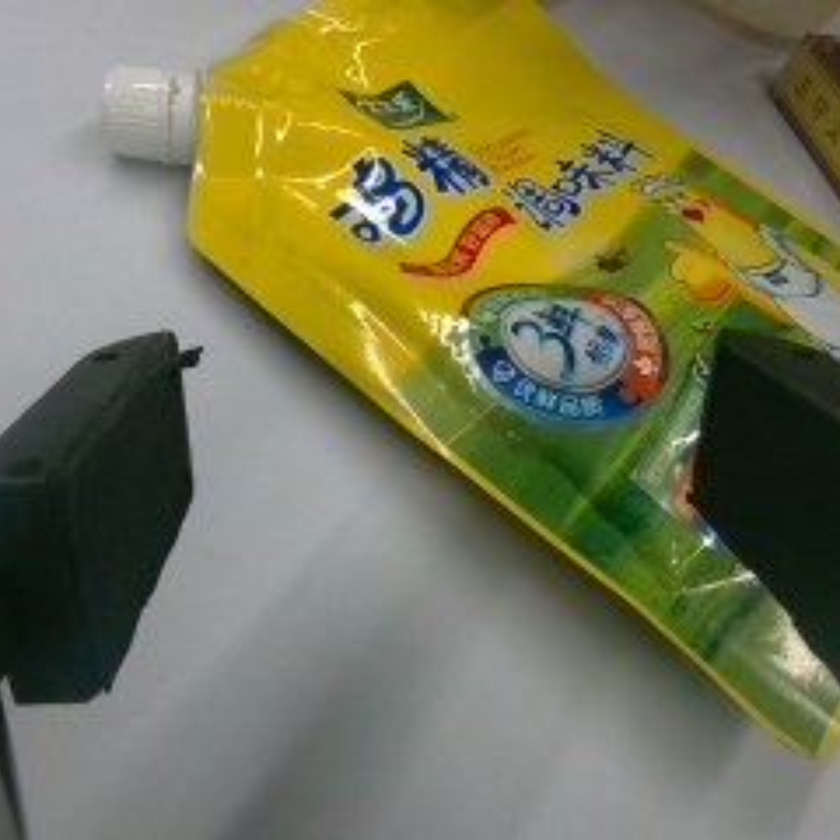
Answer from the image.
Turn the image a quarter turn anticlockwise: which of the white cap @ [152, 96] or the yellow spouted pouch is then nearer the right-hand edge? The yellow spouted pouch
Rotate this image 180 degrees: would the white cap @ [152, 96] then appear higher than the yellow spouted pouch? No
Nudge the yellow spouted pouch a little rightward in the picture: are the white cap @ [152, 96] and the yellow spouted pouch then closer together or further apart? Further apart
In a copy of this image mirrored left-to-right, is the yellow spouted pouch to the left or right of the white cap @ [152, 96]? Left
